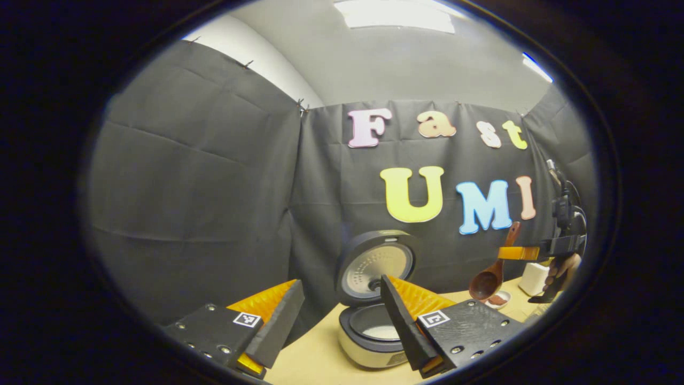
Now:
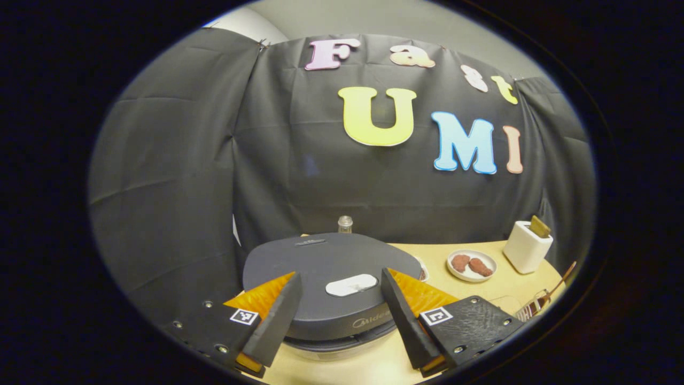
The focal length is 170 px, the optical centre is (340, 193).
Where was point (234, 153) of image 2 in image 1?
[291, 225]
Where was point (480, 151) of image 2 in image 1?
[497, 210]
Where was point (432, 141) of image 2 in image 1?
[457, 210]
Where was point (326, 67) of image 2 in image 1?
[367, 145]
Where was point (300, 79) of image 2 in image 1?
[345, 158]
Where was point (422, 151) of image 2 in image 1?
[450, 220]
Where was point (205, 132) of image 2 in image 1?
[264, 201]
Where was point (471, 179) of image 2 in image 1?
[491, 236]
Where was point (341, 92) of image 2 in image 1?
[382, 173]
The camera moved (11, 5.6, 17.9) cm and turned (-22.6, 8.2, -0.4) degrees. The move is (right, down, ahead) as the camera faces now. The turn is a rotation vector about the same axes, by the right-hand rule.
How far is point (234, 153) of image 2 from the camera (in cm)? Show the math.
Match in image 1: (291, 225)
Lens distortion: too large to triangulate
Depth by eye ~ 75.7 cm
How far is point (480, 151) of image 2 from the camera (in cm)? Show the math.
Match in image 1: (497, 210)
Lens distortion: too large to triangulate
Depth by eye ~ 60.9 cm
